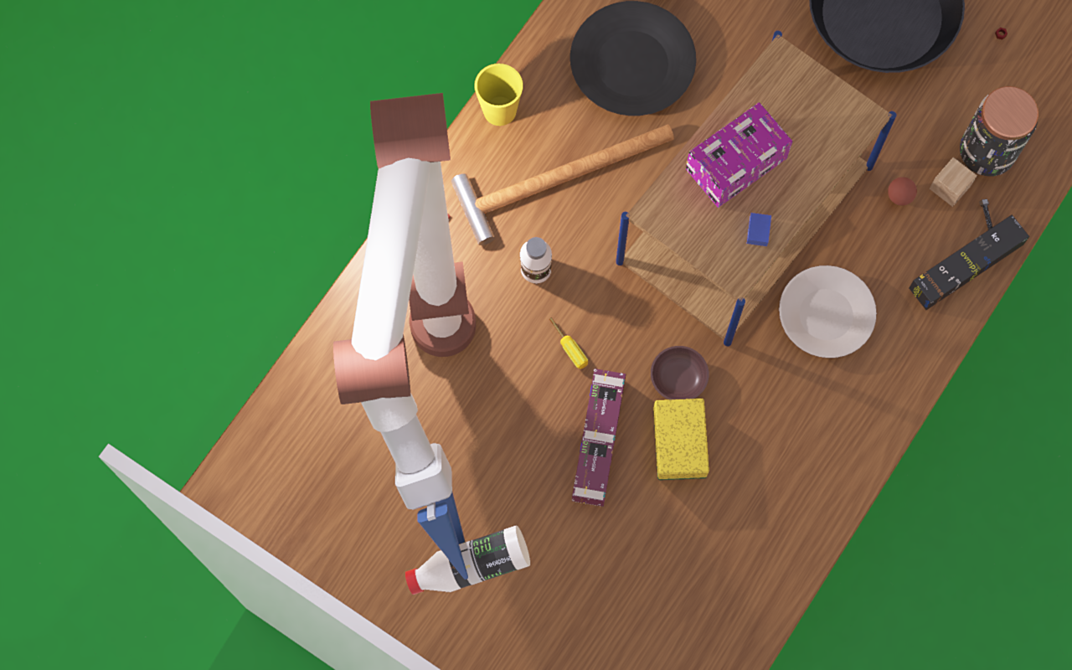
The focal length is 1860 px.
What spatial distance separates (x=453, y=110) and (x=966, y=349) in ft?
4.68

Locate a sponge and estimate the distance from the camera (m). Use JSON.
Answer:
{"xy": [681, 439], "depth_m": 2.674}

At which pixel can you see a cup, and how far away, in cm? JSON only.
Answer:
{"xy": [498, 93], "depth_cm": 286.2}

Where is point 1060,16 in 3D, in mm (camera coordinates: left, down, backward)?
(-821, -498, -2915)

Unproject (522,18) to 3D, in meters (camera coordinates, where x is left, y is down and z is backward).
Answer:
(0.029, -0.660, -3.888)

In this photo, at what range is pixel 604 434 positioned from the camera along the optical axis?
2678 millimetres

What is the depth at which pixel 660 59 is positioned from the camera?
289.0cm

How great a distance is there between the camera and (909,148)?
2.85 metres

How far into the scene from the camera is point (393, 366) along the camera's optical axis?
211.7cm

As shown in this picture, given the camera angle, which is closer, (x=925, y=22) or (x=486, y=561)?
(x=486, y=561)

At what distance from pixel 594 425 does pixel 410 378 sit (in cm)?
28.3

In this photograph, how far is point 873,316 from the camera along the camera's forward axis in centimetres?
274.9

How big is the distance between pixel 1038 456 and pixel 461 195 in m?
1.42

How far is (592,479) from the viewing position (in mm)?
2658

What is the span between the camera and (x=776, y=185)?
262.2cm

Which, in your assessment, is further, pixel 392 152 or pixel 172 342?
pixel 172 342

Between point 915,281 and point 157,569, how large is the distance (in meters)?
1.60

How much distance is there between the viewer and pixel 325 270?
372.5cm

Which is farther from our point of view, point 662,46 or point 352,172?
point 352,172
